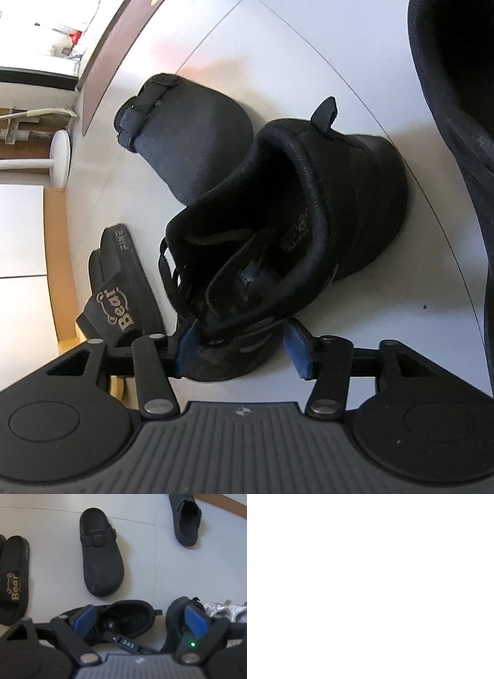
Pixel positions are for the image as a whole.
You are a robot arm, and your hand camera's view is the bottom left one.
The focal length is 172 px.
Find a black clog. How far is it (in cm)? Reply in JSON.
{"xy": [100, 551], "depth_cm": 43.6}
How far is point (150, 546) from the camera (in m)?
0.57
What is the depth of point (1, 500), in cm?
48.6
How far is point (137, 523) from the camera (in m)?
0.59
